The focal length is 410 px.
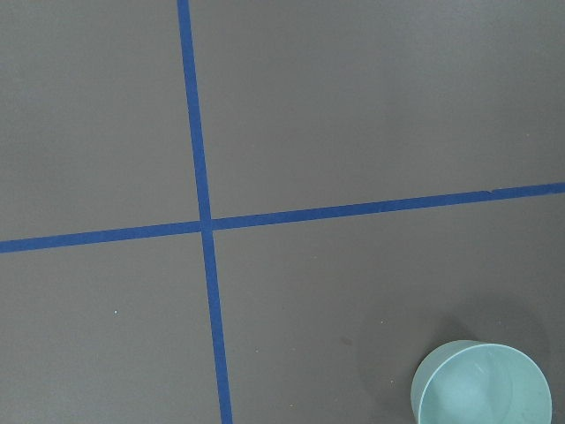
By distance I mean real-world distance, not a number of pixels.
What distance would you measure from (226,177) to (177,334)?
14.9 cm

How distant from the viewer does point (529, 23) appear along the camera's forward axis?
1.287 ft

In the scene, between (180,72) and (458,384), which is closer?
(180,72)

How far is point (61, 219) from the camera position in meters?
0.361

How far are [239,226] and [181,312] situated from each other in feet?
0.308

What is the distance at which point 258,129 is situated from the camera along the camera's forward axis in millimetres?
374

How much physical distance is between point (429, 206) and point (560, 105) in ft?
0.537

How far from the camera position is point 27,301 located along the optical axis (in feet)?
1.182

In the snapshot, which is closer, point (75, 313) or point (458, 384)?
point (75, 313)

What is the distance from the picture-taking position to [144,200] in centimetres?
36.7

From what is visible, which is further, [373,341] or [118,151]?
[373,341]

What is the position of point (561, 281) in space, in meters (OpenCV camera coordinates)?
(0.275, 0.066, 0.401)

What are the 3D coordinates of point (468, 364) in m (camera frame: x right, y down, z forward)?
(0.178, 0.144, 0.392)

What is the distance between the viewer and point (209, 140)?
370mm

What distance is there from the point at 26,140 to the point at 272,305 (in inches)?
10.30

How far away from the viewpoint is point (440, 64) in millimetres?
386

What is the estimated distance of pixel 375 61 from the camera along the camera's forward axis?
38.1 centimetres

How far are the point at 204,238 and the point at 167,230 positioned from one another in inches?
1.33

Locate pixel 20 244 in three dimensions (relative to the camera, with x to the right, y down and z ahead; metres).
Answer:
(-0.229, 0.027, 0.357)

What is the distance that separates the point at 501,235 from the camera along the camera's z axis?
0.395m

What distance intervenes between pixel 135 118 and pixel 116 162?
1.68 inches
